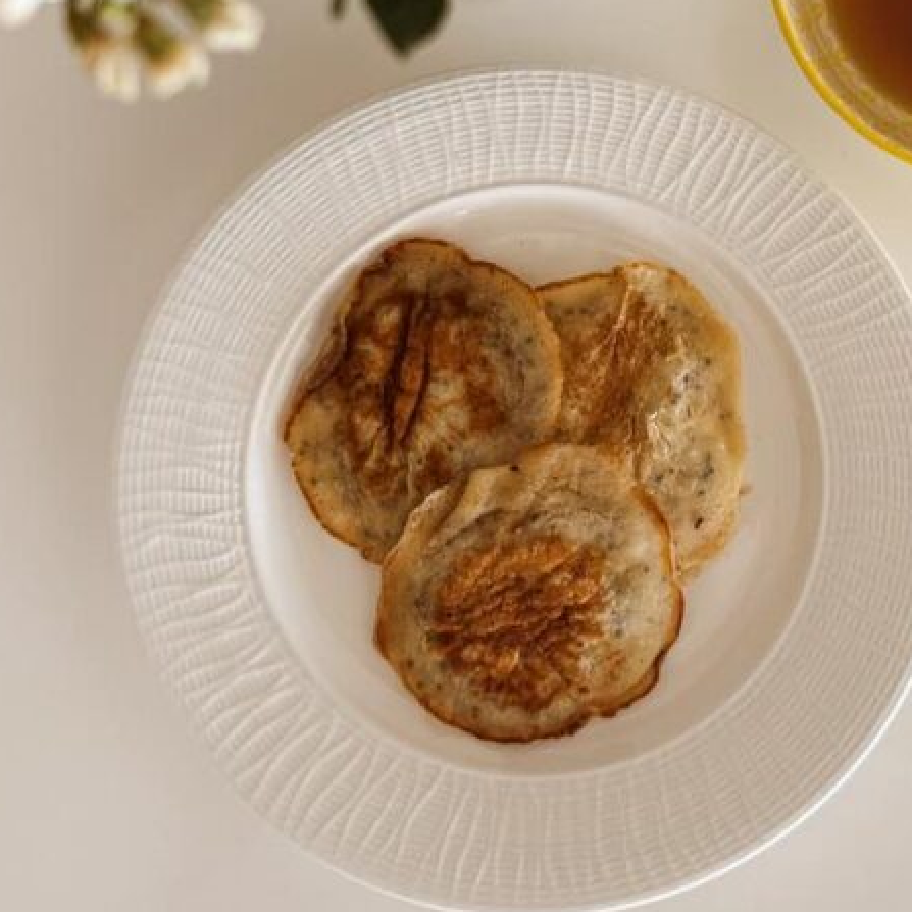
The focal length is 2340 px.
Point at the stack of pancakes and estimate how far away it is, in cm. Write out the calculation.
Pixel: (521, 476)
Opposite edges: (476, 260), (572, 727)
Size in pixels = √((572 - 476)² + (727 - 260)²) = 477 px
True size ≈ 13.3 cm
Distance from the camera = focal length · true size / size in pixels = 2340 · 13.3 / 477 = 65.2 cm
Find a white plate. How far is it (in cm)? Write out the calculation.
Pixel: (747, 617)
Opposite edges: (351, 874), (735, 115)
Size in pixels = √((735 - 351)² + (874 - 115)²) = 851 px
True size ≈ 23.2 cm
Distance from the camera = focal length · true size / size in pixels = 2340 · 23.2 / 851 = 63.8 cm
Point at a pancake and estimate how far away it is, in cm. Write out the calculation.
Pixel: (417, 388)
Opposite edges: (321, 523), (509, 276)
Size in pixels = √((509 - 321)² + (523 - 276)²) = 310 px
True size ≈ 8.6 cm
Distance from the camera = focal length · true size / size in pixels = 2340 · 8.6 / 310 = 64.9 cm
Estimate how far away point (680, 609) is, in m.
0.64
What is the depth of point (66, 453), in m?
0.67
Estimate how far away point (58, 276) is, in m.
0.67
